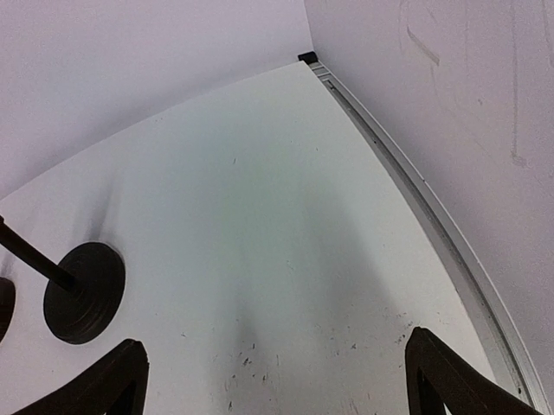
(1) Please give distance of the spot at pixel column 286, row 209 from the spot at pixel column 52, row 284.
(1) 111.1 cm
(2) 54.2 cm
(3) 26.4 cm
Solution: 3
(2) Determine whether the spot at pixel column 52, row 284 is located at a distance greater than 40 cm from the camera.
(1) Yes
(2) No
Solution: 2
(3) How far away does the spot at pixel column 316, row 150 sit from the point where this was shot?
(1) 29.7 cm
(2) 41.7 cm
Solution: 1
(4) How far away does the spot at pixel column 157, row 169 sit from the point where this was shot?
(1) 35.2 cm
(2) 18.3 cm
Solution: 1
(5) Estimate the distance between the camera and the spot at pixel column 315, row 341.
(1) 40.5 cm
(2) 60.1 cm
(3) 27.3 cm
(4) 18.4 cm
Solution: 4
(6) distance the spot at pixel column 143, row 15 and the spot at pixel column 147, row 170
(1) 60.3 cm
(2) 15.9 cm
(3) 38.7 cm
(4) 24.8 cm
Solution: 4
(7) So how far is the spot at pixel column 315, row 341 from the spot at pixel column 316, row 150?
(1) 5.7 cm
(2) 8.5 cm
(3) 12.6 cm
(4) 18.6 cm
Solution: 4
